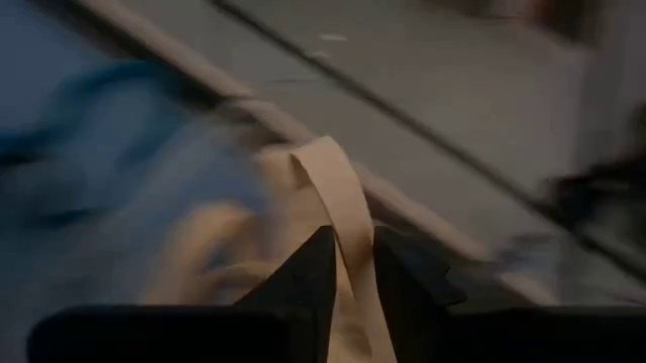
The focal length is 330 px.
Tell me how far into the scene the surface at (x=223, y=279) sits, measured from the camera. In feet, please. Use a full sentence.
The estimated depth of the surface at (x=223, y=279) from the camera is 0.6 feet.

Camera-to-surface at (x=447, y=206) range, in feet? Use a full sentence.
Seen from the camera, the surface at (x=447, y=206) lies at a depth of 4.5 feet.

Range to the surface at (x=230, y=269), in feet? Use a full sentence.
The z-distance from the camera to the surface at (x=230, y=269) is 0.6 feet.

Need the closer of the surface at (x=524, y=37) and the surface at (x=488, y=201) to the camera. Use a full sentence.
Comparing how far the surface at (x=524, y=37) and the surface at (x=488, y=201) are from the camera, the nearer is the surface at (x=488, y=201).

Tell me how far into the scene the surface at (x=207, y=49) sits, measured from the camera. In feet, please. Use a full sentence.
The depth of the surface at (x=207, y=49) is 4.7 feet.

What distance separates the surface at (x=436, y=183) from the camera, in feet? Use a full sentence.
The surface at (x=436, y=183) lies at roughly 4.6 feet from the camera.

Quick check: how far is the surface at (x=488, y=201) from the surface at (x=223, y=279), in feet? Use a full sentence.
Between the surface at (x=488, y=201) and the surface at (x=223, y=279), the distance is 4.8 feet.

